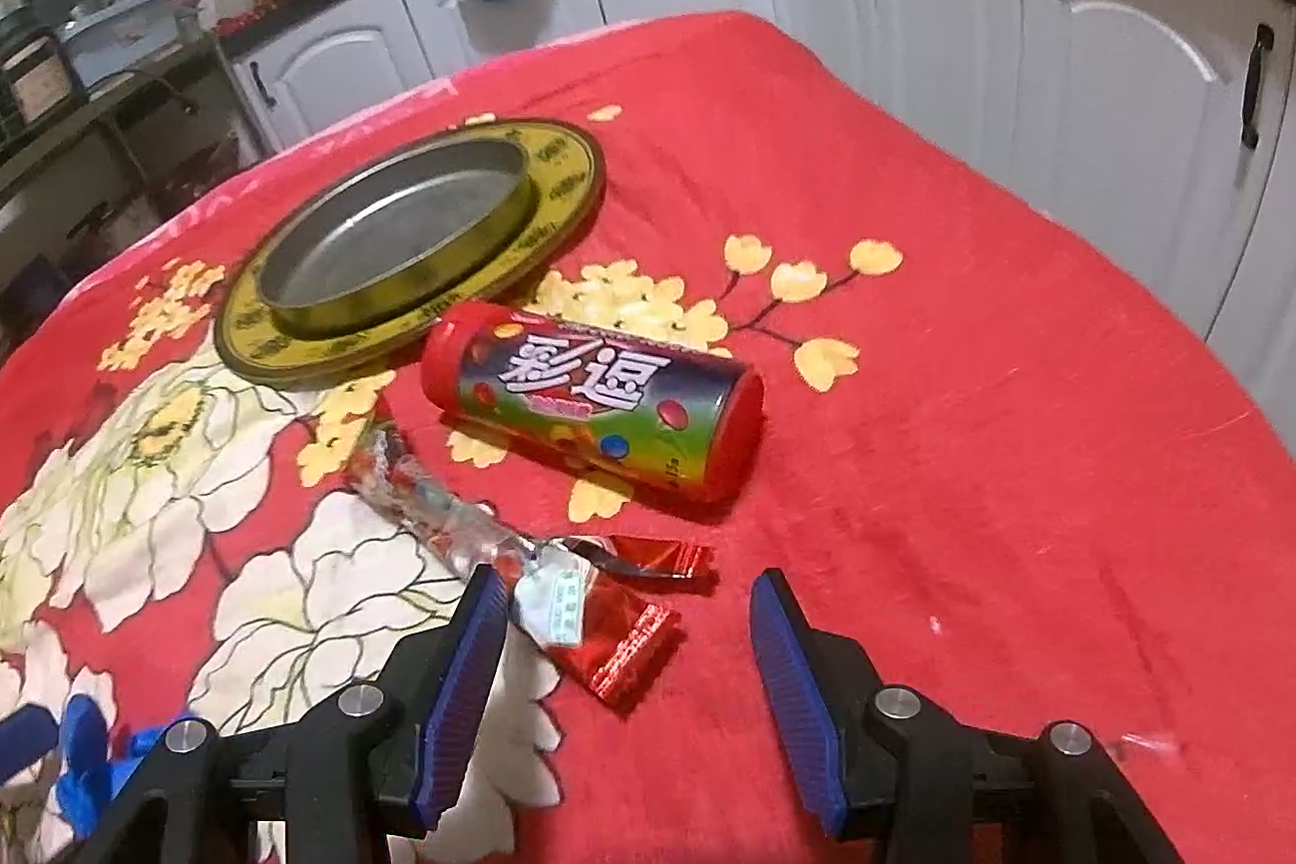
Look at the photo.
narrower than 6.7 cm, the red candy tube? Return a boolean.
true
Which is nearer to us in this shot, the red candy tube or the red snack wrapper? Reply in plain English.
The red snack wrapper is in front.
